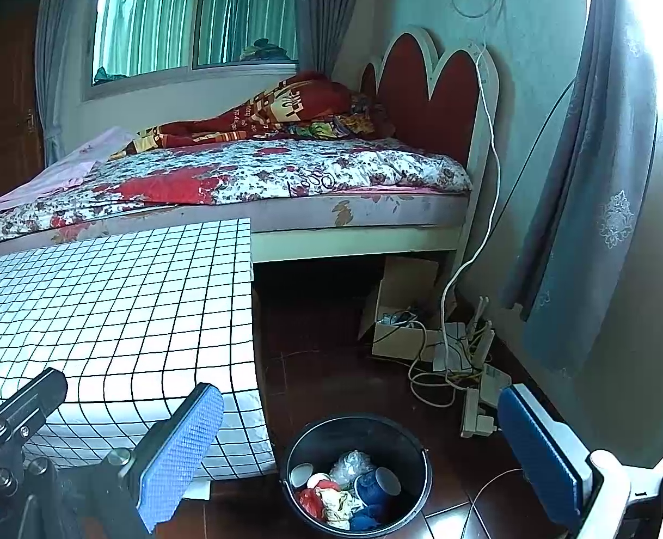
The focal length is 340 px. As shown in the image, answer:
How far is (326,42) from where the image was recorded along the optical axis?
1.84 meters

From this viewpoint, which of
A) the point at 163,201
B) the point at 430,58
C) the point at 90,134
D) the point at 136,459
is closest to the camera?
the point at 136,459

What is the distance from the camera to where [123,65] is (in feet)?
5.60

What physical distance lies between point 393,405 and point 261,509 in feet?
1.48

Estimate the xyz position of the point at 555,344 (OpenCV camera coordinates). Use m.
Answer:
(0.440, 0.144, 0.541)

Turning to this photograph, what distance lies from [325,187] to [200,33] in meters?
1.86

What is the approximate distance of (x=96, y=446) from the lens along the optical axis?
369 millimetres

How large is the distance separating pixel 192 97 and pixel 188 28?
1.755ft

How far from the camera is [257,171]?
908mm

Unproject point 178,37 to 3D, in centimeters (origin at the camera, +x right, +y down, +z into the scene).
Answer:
(-108.1, -161.0, 172.3)

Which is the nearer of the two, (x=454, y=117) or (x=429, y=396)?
(x=429, y=396)

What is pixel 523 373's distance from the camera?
0.85 metres

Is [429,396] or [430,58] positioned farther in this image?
[430,58]

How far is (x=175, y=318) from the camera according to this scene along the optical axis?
0.47m

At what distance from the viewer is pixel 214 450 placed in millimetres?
428

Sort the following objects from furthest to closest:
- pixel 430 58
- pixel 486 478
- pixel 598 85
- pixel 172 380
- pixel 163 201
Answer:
pixel 430 58, pixel 163 201, pixel 486 478, pixel 598 85, pixel 172 380

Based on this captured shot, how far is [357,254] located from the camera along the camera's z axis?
104.1 centimetres

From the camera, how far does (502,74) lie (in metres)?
0.83

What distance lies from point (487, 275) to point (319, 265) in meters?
0.74

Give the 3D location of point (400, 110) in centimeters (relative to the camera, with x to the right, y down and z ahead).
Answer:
(32.1, -77.6, 146.8)

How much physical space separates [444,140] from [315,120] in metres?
0.67

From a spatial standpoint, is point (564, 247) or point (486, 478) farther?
point (486, 478)

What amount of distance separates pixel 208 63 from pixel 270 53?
1.575ft
